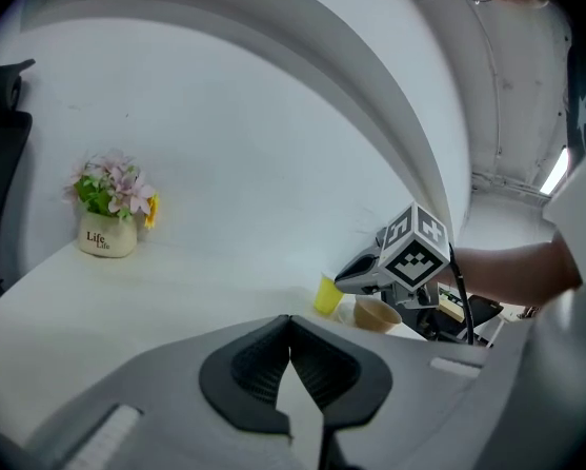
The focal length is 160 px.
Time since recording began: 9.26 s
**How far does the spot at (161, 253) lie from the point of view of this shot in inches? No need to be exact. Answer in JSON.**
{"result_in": 12}

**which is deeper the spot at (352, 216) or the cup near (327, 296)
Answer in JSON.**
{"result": "spot at (352, 216)"}

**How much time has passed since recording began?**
9.26 seconds have passed since recording began.

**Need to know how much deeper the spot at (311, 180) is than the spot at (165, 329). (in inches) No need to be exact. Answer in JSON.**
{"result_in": 14}

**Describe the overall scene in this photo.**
A wide-angle view shows a white table against a white wall, with dark gripper fingers in the foreground. A pot of pink and yellow flowers stands on the left, while on the right an arm is near a gripper device carrying a cube with black and white markers. A yellow cup and a brown bowl sit beside that device.

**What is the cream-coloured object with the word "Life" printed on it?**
A flower pot

